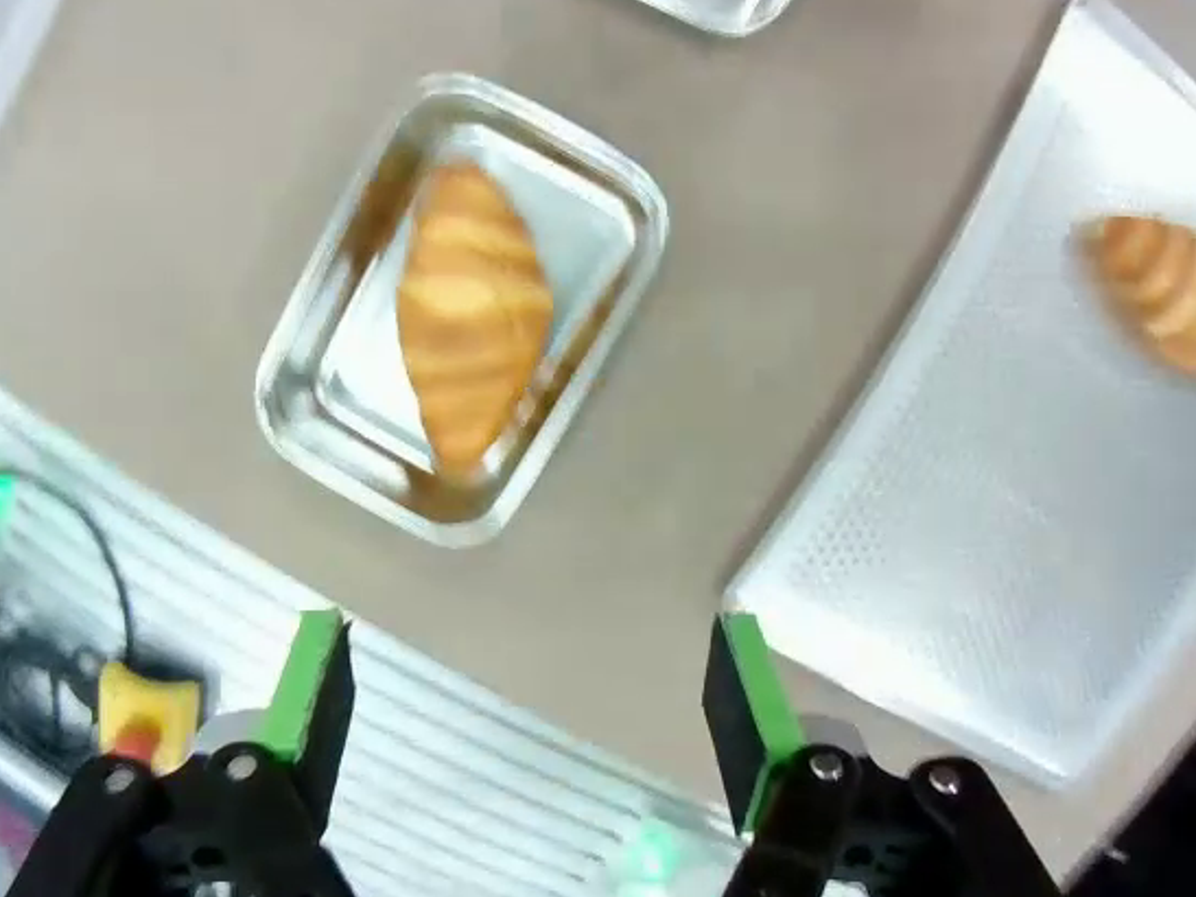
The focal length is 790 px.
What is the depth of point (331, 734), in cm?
11.9
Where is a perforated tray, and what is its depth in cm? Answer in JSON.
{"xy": [1004, 550], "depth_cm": 38.7}
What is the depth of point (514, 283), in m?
0.341
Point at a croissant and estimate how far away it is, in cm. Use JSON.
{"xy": [1164, 281], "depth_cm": 31.6}
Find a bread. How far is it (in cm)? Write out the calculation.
Position in the image: (475, 305)
Opposite edges: (445, 166), (499, 434)
Size in pixels = sqrt((499 - 445)**2 + (434 - 166)**2) = 273 px
True size ~ 12.5 cm
Distance = focal length * true size / size in pixels = 790 * 12.5 / 273 = 36.2 cm
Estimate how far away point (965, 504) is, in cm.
38.4
